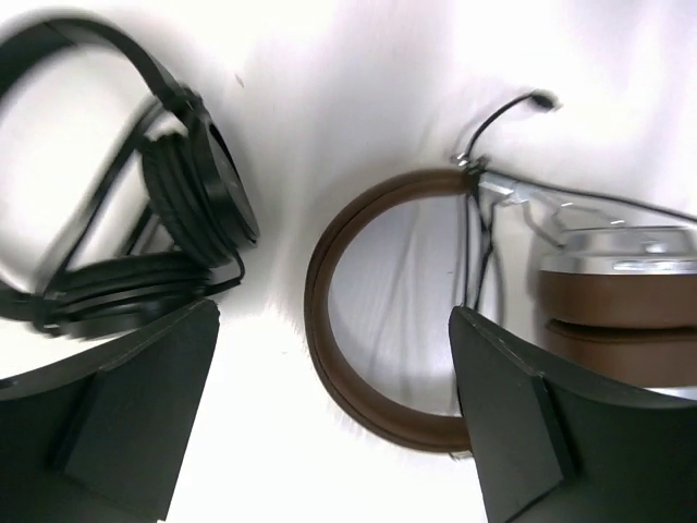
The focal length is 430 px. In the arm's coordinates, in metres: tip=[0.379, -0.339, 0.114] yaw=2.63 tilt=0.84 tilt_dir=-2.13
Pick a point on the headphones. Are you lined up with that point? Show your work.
Headphones: pixel (117, 294)
Where the gripper would land if it went straight down: (330, 288)
Error right in the picture ≈ -0.090 m
Error up in the picture ≈ 0.003 m
Picture right, in the arm's axes = (cos(yaw), sin(yaw)) = (cos(2.63), sin(2.63)) = (-0.872, 0.490)
Picture up, in the arm's axes = (-sin(yaw), cos(yaw)) = (-0.490, -0.872)
Move = error right · picture right + error up · picture up = -0.090 · (-0.872, 0.490) + 0.003 · (-0.490, -0.872) = (0.077, -0.047) m
Target = tip + move = (0.379, -0.339) + (0.077, -0.047) = (0.456, -0.386) m
Length of the move = √(0.077² + (-0.047)²) = 0.090 m
Lined up (within 0.02 m)? 0.090 ≥ 0.02, so no
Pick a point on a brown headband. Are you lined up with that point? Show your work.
Brown headband: pixel (415, 429)
Where the gripper would land if it went straight down: (330, 288)
Error right in the picture ≈ 0.045 m
Error up in the picture ≈ -0.074 m
Picture right, in the arm's axes = (cos(yaw), sin(yaw)) = (cos(2.63), sin(2.63)) = (-0.872, 0.490)
Picture up, in the arm's axes = (-sin(yaw), cos(yaw)) = (-0.490, -0.872)
Move = error right · picture right + error up · picture up = 0.045 · (-0.872, 0.490) + (-0.074) · (-0.490, -0.872) = (-0.003, 0.087) m
Target = tip + move = (0.379, -0.339) + (-0.003, 0.087) = (0.376, -0.252) m
Length of the move = √((-0.003)² + 0.087²) = 0.087 m
Lined up (within 0.02 m)? 0.087 ≥ 0.02, so no
